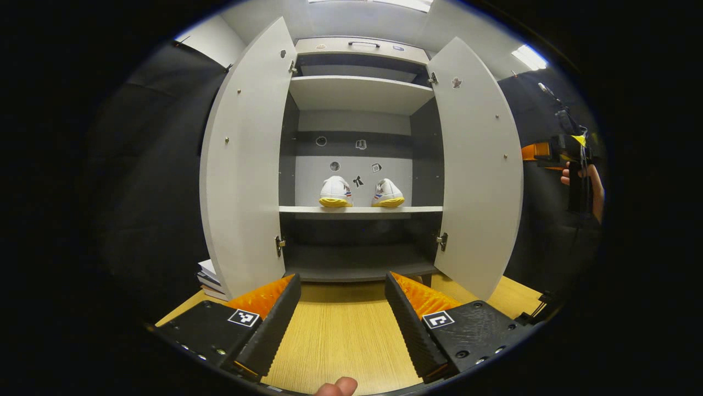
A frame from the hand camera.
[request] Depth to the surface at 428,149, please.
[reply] 0.547 m
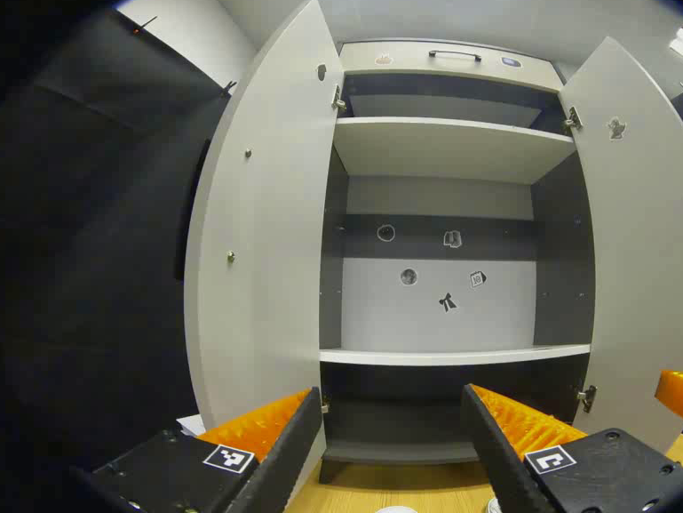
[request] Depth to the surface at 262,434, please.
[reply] 0.097 m
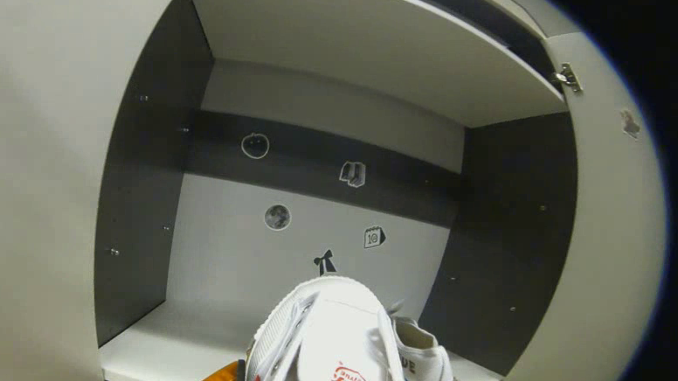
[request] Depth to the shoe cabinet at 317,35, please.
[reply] 0.313 m
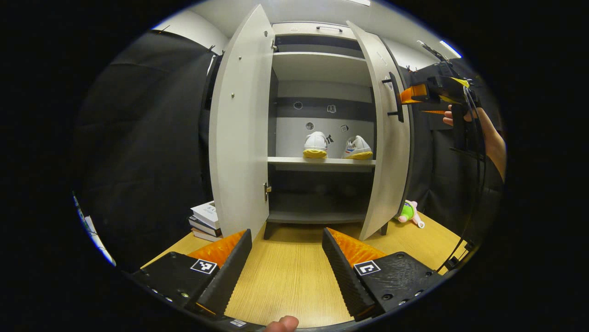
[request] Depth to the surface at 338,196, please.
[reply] 0.679 m
